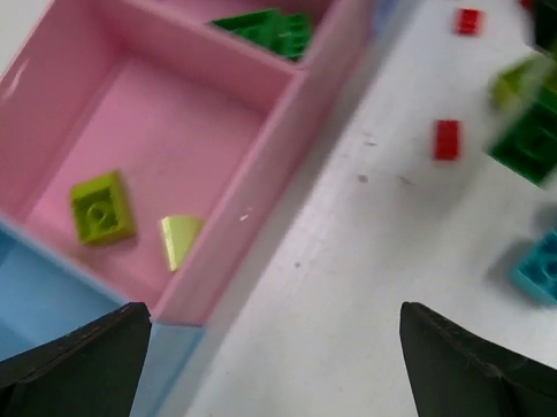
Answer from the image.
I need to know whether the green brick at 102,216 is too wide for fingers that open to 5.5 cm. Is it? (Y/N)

N

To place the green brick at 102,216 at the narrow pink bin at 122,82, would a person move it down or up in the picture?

up

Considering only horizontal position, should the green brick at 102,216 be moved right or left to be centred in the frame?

right

